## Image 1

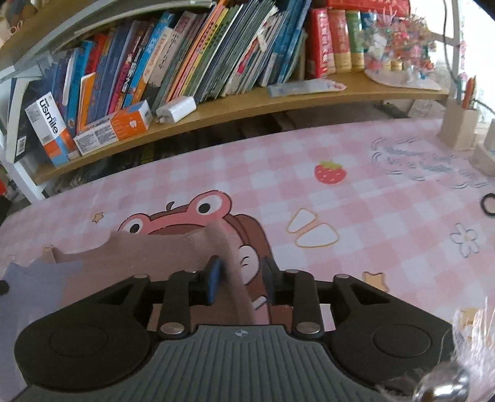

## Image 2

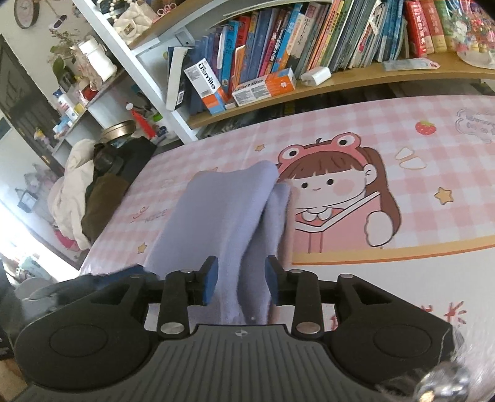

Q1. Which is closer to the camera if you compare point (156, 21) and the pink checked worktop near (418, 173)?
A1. The pink checked worktop near (418, 173).

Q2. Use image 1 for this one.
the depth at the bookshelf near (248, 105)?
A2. 33.2 cm.

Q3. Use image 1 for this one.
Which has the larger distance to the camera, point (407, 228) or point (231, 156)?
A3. Point (231, 156).

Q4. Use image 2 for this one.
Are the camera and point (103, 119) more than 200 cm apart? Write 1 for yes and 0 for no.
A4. 0

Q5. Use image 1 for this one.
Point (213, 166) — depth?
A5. 29.7 cm.

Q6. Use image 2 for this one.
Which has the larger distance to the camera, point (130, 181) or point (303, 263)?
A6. Point (130, 181).

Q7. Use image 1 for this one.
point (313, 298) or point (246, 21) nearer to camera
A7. Point (313, 298).

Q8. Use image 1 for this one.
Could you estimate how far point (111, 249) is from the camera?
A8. 19.3 cm.

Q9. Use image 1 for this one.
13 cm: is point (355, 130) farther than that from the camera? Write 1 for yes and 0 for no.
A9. 1

